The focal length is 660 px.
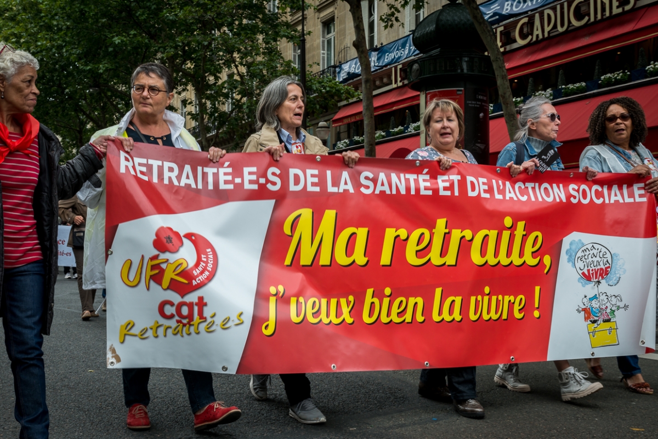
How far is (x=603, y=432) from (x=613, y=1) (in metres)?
13.6

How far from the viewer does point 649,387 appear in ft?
13.9

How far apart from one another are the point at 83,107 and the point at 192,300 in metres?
30.5

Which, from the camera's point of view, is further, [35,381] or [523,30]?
[523,30]

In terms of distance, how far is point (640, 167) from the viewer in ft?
14.6

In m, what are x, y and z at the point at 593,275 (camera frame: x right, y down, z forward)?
(1.68, 0.36, 4.19)

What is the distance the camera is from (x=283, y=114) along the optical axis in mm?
3969

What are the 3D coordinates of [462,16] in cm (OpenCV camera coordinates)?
(187, -285, 922)

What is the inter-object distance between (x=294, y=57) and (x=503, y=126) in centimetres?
1589

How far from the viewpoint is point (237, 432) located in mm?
3514

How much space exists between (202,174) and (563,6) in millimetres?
14893

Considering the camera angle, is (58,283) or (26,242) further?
(58,283)

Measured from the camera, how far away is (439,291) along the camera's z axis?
3744 millimetres

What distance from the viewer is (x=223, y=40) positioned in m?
18.8

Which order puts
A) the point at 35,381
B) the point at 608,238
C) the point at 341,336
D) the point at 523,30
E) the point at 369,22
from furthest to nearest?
the point at 369,22 → the point at 523,30 → the point at 608,238 → the point at 341,336 → the point at 35,381

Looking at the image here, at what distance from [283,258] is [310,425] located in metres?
0.94

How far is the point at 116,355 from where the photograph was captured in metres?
3.22

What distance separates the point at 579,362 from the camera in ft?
17.3

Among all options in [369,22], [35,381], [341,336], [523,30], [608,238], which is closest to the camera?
[35,381]

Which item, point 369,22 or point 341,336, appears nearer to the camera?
point 341,336

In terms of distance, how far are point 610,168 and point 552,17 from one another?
13093 millimetres

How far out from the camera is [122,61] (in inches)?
846

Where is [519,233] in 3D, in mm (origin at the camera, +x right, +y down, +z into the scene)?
(1156, 83, 3994)
